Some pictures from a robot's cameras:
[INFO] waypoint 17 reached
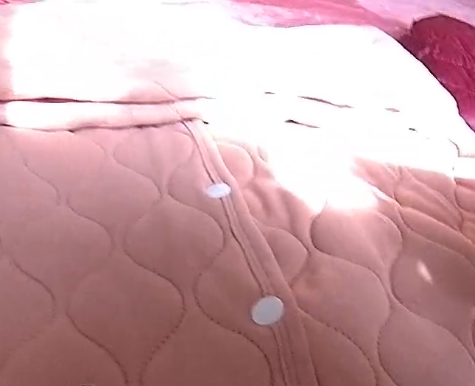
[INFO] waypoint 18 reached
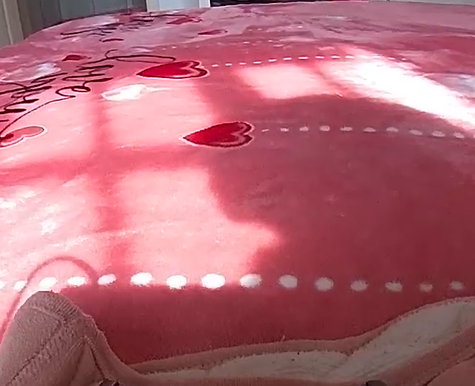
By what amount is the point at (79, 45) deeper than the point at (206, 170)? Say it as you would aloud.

Sixty-one centimetres

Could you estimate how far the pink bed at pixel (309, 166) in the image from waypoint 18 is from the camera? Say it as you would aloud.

Thirty-four centimetres

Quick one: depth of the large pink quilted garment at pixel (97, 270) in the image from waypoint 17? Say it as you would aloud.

Twenty-three centimetres

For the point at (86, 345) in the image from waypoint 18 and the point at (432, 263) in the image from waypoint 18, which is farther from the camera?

The point at (432, 263) in the image from waypoint 18

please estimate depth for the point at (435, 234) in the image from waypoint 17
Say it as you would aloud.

Twenty-seven centimetres

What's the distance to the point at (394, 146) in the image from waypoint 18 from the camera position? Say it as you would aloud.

Thirty-seven centimetres

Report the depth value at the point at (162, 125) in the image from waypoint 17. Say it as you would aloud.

Thirty-three centimetres

